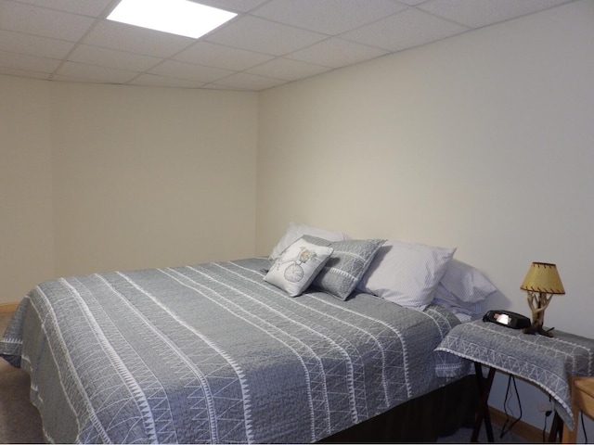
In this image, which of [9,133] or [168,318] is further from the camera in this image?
[9,133]

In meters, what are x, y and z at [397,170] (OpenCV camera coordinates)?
(0.70, -0.36, 3.15)

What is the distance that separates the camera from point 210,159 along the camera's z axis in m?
4.71

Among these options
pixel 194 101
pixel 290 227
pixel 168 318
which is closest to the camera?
pixel 168 318

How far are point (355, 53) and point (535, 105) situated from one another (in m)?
1.25

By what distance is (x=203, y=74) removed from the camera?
3840 millimetres

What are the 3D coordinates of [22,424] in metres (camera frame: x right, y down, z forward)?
(-1.44, 1.06, 2.38)

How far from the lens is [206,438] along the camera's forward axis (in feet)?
5.09

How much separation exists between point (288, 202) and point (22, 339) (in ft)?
7.99

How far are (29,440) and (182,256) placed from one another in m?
2.58

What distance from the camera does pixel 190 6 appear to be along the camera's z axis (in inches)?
91.4

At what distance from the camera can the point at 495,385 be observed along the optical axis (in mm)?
2621

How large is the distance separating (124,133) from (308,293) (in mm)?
2672

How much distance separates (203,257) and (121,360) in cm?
312

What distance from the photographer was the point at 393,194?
10.5ft

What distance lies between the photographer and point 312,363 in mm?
1844

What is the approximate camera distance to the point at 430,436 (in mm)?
2297

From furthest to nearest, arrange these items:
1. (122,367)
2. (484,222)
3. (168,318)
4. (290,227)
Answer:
(290,227), (484,222), (168,318), (122,367)

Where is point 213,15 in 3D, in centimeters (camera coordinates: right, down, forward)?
(-45, -112, 245)

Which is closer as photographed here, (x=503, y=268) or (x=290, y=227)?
(x=503, y=268)

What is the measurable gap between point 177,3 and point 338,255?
1.67 meters

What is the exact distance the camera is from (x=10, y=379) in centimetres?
285
